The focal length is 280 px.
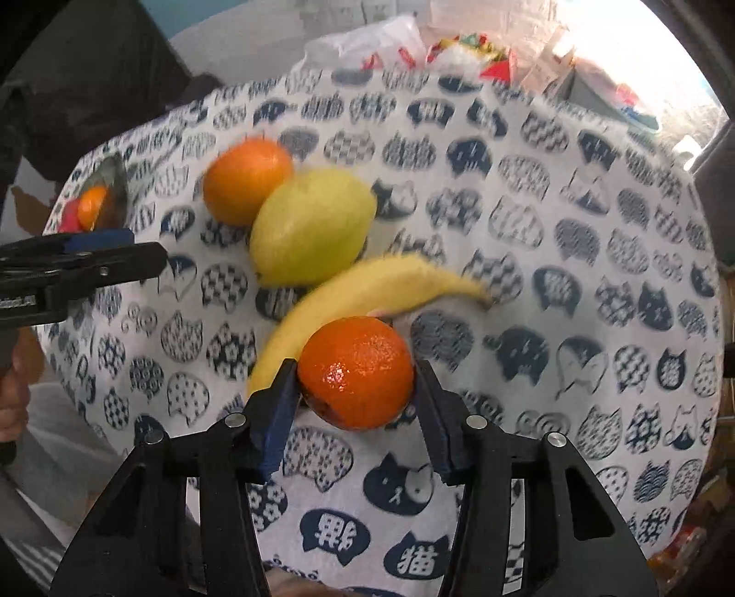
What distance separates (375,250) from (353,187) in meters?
0.050

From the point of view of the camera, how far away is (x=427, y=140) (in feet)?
0.636

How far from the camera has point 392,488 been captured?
0.130 m

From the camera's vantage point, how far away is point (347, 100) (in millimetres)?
214

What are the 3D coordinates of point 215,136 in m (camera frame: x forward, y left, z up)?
(0.232, 0.145, 0.167)

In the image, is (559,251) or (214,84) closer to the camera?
(559,251)

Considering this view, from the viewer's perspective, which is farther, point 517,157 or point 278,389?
point 517,157

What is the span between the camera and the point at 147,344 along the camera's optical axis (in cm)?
18.5

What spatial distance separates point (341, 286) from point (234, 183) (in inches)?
3.76

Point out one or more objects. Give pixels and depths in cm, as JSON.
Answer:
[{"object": "cat-print tablecloth", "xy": [528, 230], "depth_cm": 16.7}, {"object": "small orange", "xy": [356, 372], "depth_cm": 10.0}, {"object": "yellow-green pear", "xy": [313, 228], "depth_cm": 13.5}, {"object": "banana", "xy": [359, 294], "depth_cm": 14.9}]

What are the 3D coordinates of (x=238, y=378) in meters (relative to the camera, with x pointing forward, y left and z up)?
(0.173, 0.078, -0.054)

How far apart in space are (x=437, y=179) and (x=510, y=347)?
0.126 m

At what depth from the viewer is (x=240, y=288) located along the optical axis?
0.629 ft

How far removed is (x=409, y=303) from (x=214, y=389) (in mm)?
141

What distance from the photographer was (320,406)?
10.2 centimetres

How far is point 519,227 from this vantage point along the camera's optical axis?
0.555ft

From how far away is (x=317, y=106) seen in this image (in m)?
0.220
